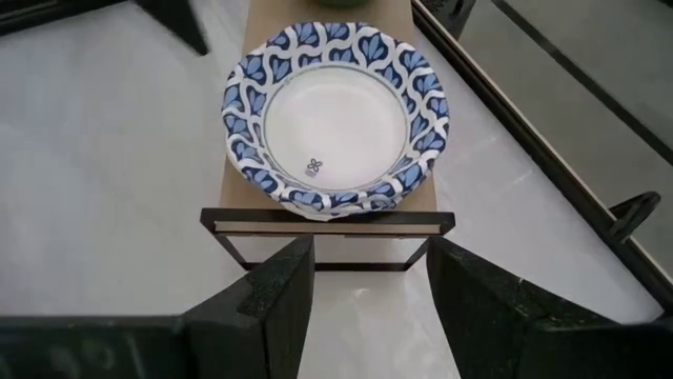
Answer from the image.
For this image, is the camera closer to the surface at (392, 343) or not, when compared with the surface at (293, 126)? Answer yes or no.
Answer: No.
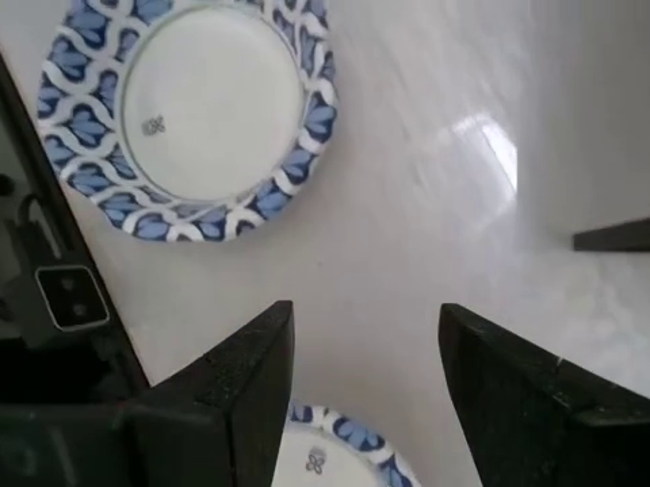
For this image, is the camera closer to the surface at (30, 190) or not, when compared with the surface at (542, 436)? Answer yes or no.
Answer: No.
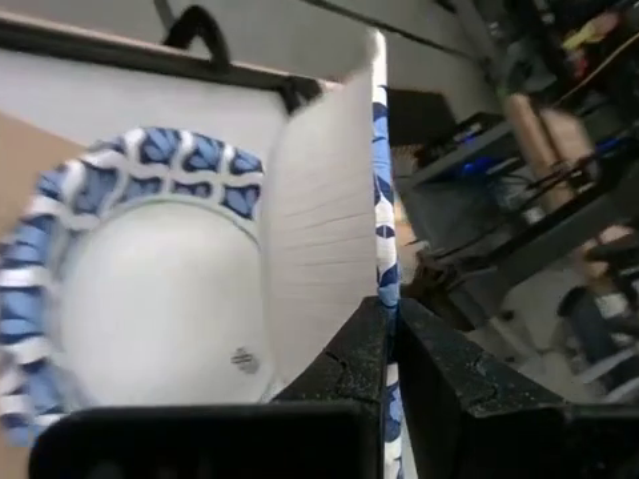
For this image, is the camera closer to the surface at (348, 381) or not, when compared with the surface at (511, 27)? Answer yes or no.
Answer: Yes.
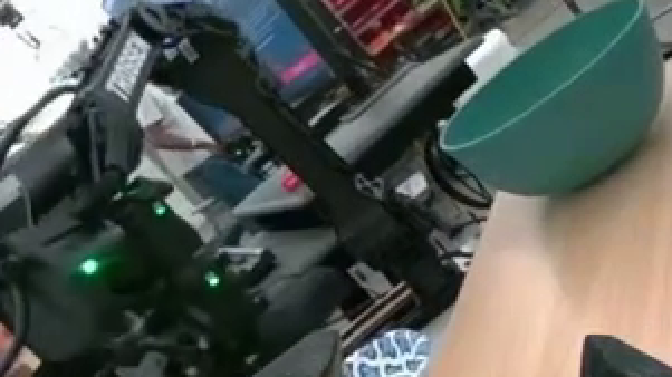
For this image, is the camera closer to the surface at (612, 130) or not, when compared with the surface at (257, 277)? Answer yes or no.
Answer: Yes.
